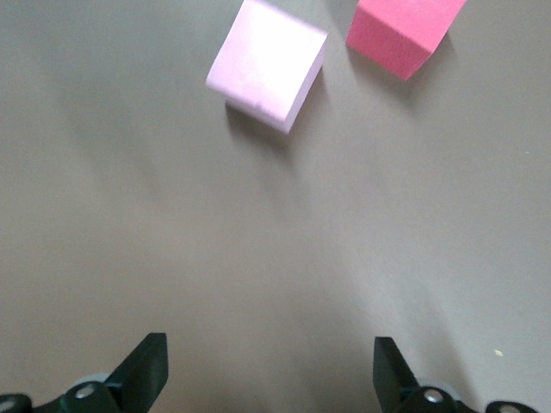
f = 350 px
**Question:** Relative move from jaws to the pink block at (398, 34)?
[A] left 7.9 cm, up 18.0 cm and forward 8.2 cm [B] right 7.9 cm, down 18.0 cm and forward 8.2 cm [C] left 7.9 cm, down 18.0 cm and forward 8.2 cm [D] right 7.9 cm, up 18.0 cm and forward 8.2 cm
**Answer:** D

